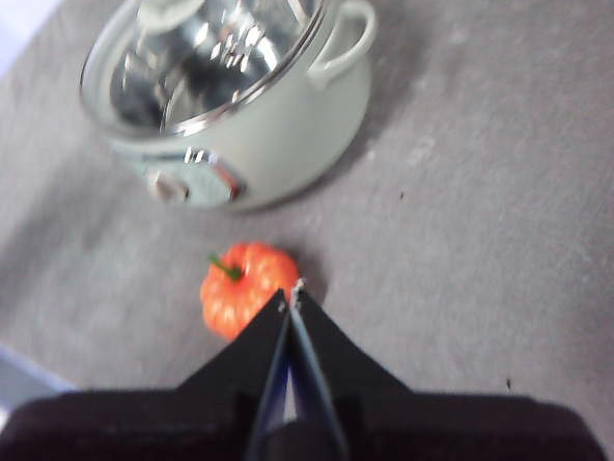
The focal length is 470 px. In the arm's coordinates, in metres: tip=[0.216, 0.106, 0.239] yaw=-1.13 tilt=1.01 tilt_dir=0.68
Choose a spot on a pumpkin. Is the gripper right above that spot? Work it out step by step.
Pumpkin: at (245, 287)
Where the gripper would land: (404, 432)
Offset right in the picture ≈ -0.101 m
Offset up in the picture ≈ 0.097 m
Picture right, in the arm's axes = (cos(yaw), sin(yaw)) = (cos(-1.13), sin(-1.13)) = (0.427, -0.904)
Picture up, in the arm's axes = (-sin(yaw), cos(yaw)) = (0.904, 0.427)
Move = offset right × picture right + offset up × picture up = -0.101 × (0.427, -0.904) + 0.097 × (0.904, 0.427) = (0.045, 0.133) m
Target = tip + move = (0.216, 0.106) + (0.045, 0.133) = (0.261, 0.239) m
Length of the move = √(0.045² + 0.133²) = 0.140 m
Lined up (within 0.02 m)? 0.140 ≥ 0.02, so no
